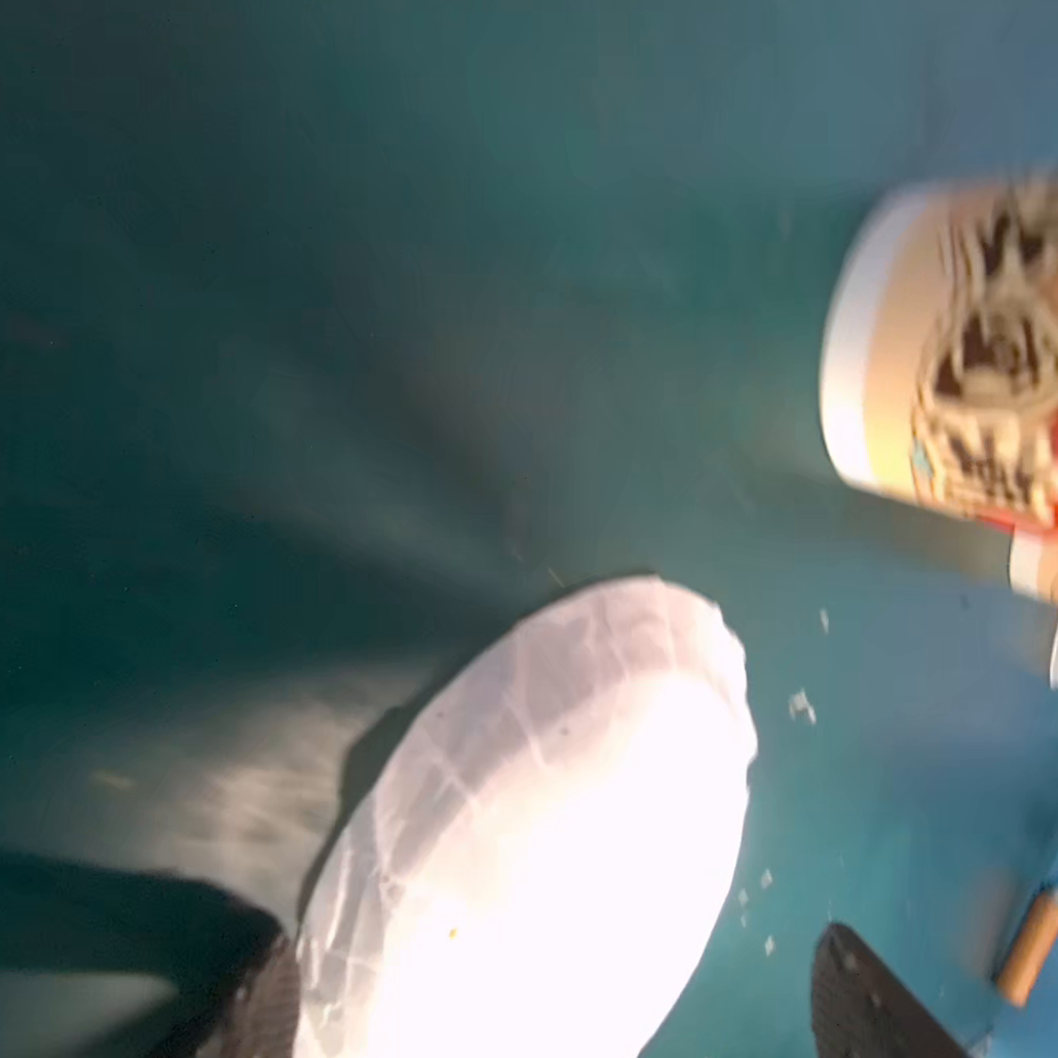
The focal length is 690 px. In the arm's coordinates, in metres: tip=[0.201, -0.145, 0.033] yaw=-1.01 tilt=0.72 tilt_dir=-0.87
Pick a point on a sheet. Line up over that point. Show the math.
Sheet: at (529, 841)
Going straight down, the gripper lands at: (483, 863)
Offset right in the image ≈ 0.009 m
Offset up in the image ≈ -0.001 m
Image right, in the arm's axes = (cos(yaw), sin(yaw)) = (cos(-1.01), sin(-1.01)) = (0.532, -0.847)
Image up, in the arm's axes = (-sin(yaw), cos(yaw)) = (0.847, 0.532)
Move = offset right · image right + offset up · image up = 0.009 · (0.532, -0.847) + (-0.001) · (0.847, 0.532) = (0.004, -0.008) m
Target = tip + move = (0.201, -0.145) + (0.004, -0.008) = (0.205, -0.153) m
Distance to move = √(0.004² + (-0.008)²) = 0.009 m
Already lined up (within 0.02 m)? 0.009 < 0.02, so yes
